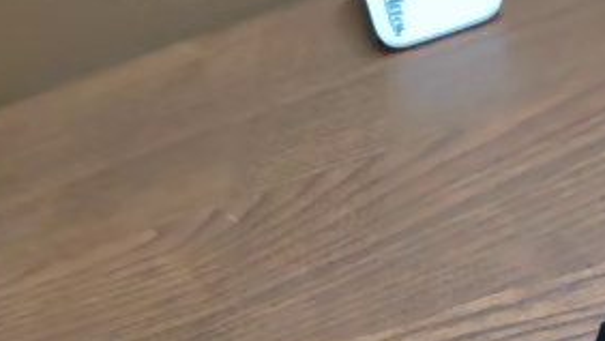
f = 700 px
| point (x=198, y=123) depth from viewpoint | 47.2 centimetres |
| point (x=97, y=136) depth from viewpoint | 50.4 centimetres |
| point (x=539, y=58) depth from viewpoint | 41.1 centimetres |
| point (x=271, y=194) depth from viewpoint | 39.0 centimetres |
| point (x=595, y=236) depth from viewpoint | 30.3 centimetres |
| point (x=299, y=11) depth from viewpoint | 56.2 centimetres |
| point (x=181, y=5) range from camera | 61.0 centimetres |
